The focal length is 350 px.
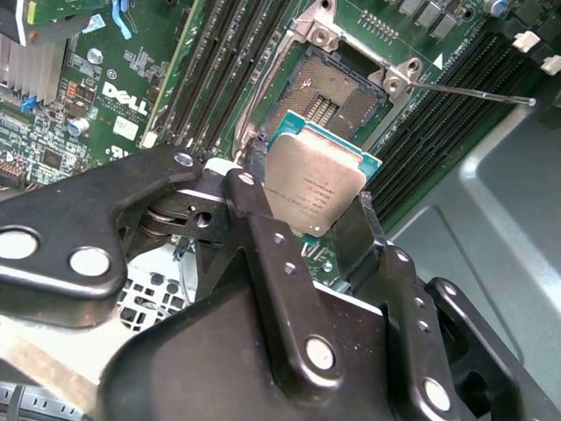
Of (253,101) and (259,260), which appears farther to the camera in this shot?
(253,101)

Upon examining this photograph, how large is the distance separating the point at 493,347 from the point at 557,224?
8.9cm

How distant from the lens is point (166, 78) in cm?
15.8

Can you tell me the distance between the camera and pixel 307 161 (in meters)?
0.140

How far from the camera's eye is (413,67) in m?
0.184

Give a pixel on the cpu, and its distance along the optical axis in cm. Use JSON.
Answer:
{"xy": [316, 175], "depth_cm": 14.4}

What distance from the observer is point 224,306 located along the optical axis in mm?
69

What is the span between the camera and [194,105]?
0.195 metres

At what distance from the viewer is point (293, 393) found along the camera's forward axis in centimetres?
5.8

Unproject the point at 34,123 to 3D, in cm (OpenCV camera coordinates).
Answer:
(-14.9, -5.2, 20.8)

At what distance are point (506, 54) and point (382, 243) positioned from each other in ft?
0.425

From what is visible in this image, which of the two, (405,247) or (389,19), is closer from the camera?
(389,19)

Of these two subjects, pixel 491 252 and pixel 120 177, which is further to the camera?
pixel 491 252

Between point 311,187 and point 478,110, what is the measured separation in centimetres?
11.9

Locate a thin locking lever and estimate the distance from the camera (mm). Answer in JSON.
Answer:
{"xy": [473, 92], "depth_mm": 143}

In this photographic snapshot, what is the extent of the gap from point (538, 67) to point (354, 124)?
98mm

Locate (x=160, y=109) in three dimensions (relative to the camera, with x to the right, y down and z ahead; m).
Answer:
(-0.062, -0.051, 0.179)

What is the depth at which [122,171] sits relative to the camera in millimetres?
86

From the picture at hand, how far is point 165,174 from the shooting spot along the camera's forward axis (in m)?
0.093
